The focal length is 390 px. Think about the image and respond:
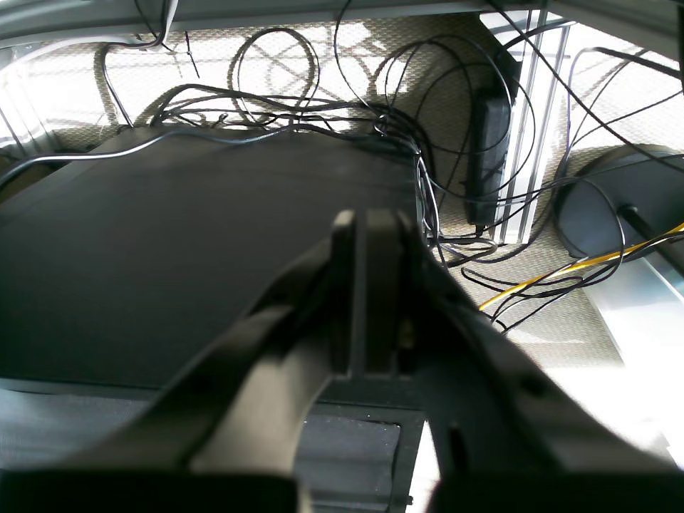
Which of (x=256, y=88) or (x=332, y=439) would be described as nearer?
(x=332, y=439)

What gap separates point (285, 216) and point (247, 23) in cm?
29.7

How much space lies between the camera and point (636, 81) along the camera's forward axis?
520mm

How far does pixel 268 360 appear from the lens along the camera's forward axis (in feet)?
0.238

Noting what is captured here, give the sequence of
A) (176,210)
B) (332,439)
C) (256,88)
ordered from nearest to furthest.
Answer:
(332,439), (176,210), (256,88)

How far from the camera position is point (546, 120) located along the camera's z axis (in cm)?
54.4

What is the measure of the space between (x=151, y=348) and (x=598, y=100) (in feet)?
2.118

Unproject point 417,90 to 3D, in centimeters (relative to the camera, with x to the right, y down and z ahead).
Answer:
(11.5, -24.9, 57.6)

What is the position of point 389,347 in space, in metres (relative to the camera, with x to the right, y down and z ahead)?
(0.012, 0.023, 0.098)

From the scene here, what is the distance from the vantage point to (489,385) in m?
0.062

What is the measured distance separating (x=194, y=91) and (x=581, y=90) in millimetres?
590

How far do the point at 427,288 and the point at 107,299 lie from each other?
0.314m

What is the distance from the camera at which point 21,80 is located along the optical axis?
636 mm

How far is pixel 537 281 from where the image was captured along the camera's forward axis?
0.710 metres

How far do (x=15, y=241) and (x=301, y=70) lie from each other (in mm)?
420

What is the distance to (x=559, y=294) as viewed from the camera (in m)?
0.704

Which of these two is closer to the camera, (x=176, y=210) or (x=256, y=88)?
(x=176, y=210)

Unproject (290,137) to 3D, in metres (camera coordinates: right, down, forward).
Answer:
(-0.081, -0.189, 0.627)

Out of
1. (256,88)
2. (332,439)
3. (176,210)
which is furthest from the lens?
(256,88)

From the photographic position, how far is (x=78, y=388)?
0.853ft

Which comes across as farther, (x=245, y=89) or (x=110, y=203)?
(x=245, y=89)

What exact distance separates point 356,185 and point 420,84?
0.700ft

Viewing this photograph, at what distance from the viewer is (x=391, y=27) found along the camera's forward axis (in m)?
0.538
